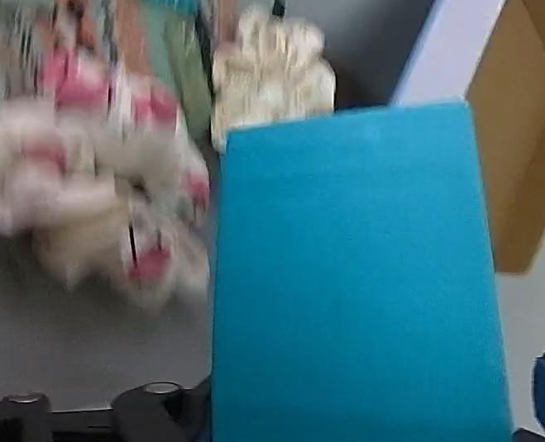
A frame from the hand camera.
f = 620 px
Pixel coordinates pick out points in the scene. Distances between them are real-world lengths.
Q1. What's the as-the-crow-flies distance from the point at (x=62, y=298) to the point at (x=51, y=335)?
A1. around 1.6 cm

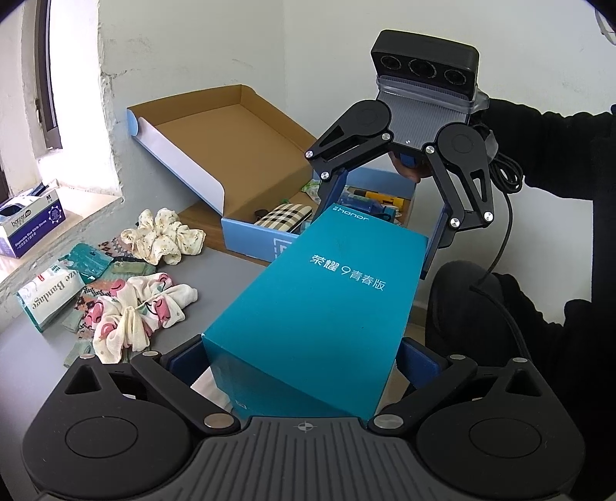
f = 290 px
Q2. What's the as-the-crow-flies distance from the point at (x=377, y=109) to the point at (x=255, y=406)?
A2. around 24.8 cm

